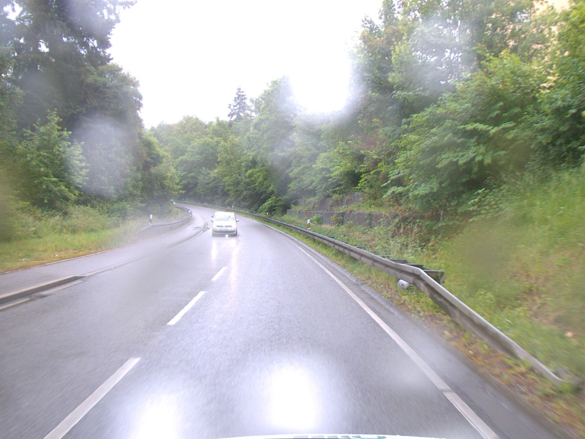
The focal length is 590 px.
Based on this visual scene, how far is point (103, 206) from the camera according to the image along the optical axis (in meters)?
42.6

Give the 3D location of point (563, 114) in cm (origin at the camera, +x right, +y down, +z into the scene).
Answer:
(620, -229, 1329)

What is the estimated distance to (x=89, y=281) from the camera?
14.4m

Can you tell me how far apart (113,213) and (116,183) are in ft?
8.66

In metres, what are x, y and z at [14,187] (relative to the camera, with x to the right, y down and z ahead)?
(-14.86, -1.65, 32.06)

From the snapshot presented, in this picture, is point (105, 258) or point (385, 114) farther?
point (385, 114)

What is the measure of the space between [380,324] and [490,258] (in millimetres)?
4327

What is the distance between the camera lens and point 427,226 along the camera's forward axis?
686 inches

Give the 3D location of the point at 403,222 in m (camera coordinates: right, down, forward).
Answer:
(3.52, 0.11, 18.58)

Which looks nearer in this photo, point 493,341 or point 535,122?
point 493,341

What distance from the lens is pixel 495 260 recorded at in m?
11.8

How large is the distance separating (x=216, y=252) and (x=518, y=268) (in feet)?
58.0

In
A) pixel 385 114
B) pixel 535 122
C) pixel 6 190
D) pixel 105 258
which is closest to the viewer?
pixel 535 122

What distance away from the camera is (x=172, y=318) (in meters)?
9.12

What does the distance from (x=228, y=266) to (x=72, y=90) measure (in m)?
36.8

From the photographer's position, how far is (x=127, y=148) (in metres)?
58.7

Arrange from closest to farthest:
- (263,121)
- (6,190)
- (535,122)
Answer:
(535,122) < (6,190) < (263,121)

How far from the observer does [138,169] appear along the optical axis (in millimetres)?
63817

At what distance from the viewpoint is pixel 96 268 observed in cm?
1716

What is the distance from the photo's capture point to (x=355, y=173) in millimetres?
33236

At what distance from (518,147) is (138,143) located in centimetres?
5529

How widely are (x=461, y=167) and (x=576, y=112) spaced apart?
3910 millimetres
